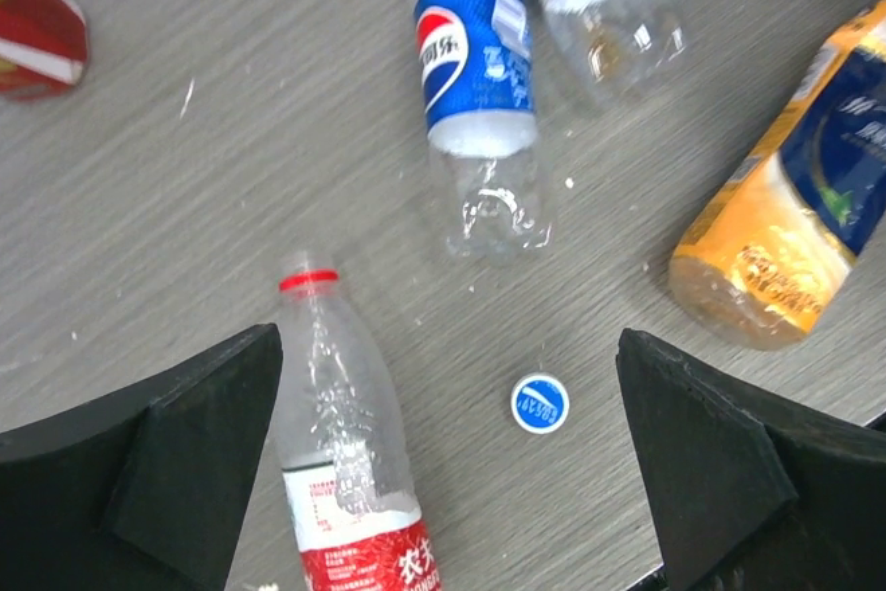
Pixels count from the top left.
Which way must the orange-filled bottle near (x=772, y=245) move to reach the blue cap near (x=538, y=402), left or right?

left

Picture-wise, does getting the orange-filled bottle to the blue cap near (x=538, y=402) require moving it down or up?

down

